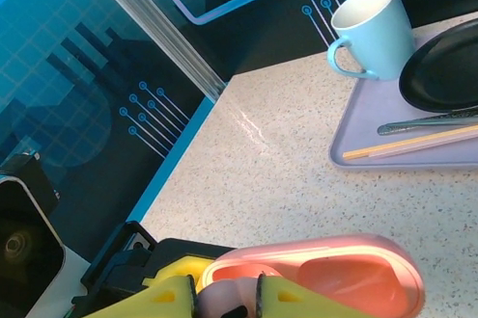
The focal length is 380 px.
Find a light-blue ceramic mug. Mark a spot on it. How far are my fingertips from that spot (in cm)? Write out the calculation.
Where the fingertips would meet: at (227, 299), depth ≈ 9.3 cm
Light-blue ceramic mug: at (371, 24), depth ≈ 44.1 cm
Ahead = object depth - fingertip depth = 44.1 - 9.3 = 34.8 cm
Right of the fingertips ≈ 17.5 cm
Down from the fingertips ≈ -19.3 cm
Straight-line distance = √(ahead² + right² + down²) = √(34.8² + 17.5² + (-19.3)²) = 43.5 cm
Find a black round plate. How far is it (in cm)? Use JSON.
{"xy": [474, 64], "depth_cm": 41.7}
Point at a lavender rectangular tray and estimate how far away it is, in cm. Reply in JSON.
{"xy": [376, 104], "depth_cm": 49.2}
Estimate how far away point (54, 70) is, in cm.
69.3
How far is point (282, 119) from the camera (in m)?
0.62
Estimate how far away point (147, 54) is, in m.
0.81
